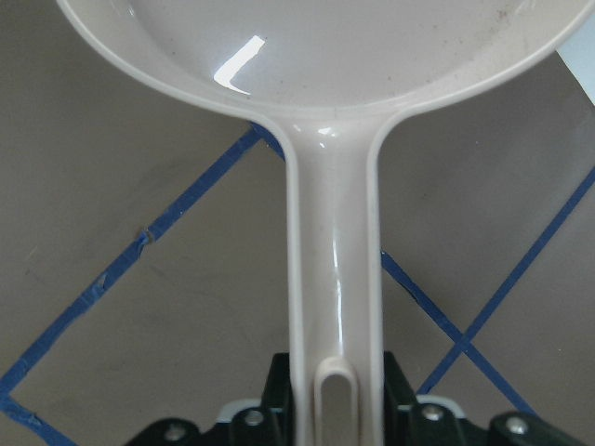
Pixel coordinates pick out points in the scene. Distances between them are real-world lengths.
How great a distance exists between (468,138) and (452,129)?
1.6cm

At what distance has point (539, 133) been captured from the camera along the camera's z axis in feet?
1.19

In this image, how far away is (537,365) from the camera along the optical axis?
0.37 metres

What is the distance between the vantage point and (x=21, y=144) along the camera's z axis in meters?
0.26

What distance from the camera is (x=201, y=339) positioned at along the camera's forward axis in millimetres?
289

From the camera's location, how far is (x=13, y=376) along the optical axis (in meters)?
0.26

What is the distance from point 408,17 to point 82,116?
0.659 ft

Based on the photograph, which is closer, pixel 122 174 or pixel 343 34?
pixel 343 34

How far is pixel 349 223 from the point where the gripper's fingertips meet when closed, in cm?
6.0

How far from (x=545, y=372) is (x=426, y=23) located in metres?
0.33

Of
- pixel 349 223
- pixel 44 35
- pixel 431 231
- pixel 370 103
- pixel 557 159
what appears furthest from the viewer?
pixel 557 159

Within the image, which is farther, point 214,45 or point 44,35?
point 44,35

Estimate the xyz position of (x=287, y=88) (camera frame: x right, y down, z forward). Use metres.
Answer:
(-0.005, -0.058, 0.187)

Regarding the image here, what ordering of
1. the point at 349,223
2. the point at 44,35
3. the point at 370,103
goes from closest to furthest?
the point at 349,223 < the point at 370,103 < the point at 44,35

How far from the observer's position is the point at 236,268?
0.968ft

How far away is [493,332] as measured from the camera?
0.36 metres

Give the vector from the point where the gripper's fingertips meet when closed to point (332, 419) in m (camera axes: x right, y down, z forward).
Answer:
(-0.001, 0.006, -0.021)

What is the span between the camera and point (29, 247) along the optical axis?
26.2cm

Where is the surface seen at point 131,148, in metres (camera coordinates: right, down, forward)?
(-0.107, -0.048, 0.277)

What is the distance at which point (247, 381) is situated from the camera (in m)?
0.30

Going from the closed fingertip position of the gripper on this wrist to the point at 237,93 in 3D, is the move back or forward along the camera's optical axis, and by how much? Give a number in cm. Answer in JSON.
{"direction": "forward", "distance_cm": 2.4}

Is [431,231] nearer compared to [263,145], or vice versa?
[263,145]

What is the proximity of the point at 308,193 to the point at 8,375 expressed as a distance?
0.776 feet

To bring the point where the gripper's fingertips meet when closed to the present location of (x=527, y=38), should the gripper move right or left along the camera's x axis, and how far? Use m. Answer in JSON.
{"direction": "right", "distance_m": 0.072}

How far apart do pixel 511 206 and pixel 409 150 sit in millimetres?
104

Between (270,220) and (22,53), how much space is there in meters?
0.18

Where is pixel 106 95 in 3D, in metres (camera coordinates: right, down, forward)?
(-0.121, -0.080, 0.271)
